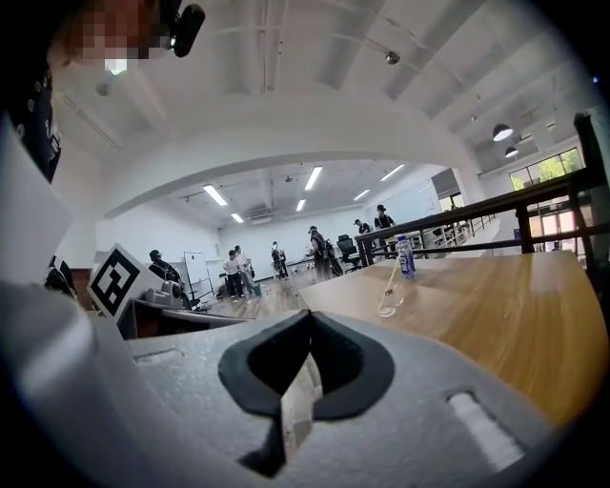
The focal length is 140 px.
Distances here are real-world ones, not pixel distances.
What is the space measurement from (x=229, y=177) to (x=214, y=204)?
139.9 cm

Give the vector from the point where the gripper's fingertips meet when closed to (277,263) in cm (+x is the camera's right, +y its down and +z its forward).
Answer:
(-105.2, 81.1, 505.9)

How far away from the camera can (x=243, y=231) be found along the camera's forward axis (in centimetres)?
535.5

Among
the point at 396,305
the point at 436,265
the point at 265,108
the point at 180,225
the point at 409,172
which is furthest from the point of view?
the point at 409,172

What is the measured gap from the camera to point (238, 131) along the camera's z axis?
1.54 meters

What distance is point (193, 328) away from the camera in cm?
10.2

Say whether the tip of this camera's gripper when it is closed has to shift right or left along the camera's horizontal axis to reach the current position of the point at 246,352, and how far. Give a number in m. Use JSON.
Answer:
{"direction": "left", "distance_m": 0.020}

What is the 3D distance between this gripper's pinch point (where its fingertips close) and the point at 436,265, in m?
0.89

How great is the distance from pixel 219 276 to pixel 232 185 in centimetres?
366.5

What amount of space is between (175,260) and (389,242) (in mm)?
5538

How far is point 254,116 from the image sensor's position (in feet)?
5.19

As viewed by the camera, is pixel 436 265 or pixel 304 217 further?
pixel 304 217

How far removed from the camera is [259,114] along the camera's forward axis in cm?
159.7

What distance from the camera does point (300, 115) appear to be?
5.633 ft

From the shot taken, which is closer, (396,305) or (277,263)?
(396,305)

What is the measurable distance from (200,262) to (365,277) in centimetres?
519.5

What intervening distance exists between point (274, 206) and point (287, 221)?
2.500 feet

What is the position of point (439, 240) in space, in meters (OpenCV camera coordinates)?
(3.074, 0.017, 2.630)

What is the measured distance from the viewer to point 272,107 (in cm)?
163.9

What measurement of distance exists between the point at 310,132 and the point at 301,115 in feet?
1.16

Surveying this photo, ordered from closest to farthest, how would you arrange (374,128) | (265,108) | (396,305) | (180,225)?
(396,305)
(265,108)
(374,128)
(180,225)

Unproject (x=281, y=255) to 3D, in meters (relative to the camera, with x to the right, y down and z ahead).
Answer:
(-0.904, 0.575, 5.110)

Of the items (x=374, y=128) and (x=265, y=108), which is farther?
(x=374, y=128)

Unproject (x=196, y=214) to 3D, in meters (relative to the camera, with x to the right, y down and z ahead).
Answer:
(-3.881, -0.884, 4.330)

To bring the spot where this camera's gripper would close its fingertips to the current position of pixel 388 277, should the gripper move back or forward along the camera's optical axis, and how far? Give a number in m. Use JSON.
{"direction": "forward", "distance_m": 0.636}

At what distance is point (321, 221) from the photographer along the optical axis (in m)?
5.44

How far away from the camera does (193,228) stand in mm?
4238
